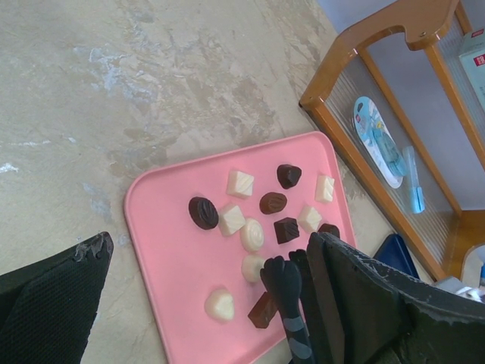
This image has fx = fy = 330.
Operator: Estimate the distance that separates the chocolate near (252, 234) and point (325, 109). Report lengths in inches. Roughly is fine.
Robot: 8
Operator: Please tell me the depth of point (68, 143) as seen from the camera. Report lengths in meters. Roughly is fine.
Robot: 0.26
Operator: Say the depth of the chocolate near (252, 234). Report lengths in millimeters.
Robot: 357
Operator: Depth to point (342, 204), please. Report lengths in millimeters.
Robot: 467
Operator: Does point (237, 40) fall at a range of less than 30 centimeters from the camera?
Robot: Nope
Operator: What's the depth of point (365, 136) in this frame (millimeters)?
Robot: 501
